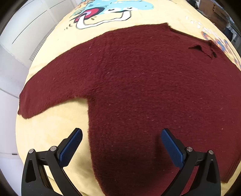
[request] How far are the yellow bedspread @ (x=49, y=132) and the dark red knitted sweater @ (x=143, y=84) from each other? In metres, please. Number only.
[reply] 0.238
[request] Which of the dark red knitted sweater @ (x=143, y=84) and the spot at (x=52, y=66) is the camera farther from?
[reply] spot at (x=52, y=66)
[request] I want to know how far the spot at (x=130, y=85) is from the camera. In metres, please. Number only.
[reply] 0.156
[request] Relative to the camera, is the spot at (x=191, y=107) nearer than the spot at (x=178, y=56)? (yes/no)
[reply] Yes.
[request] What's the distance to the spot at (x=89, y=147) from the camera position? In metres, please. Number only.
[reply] 0.143
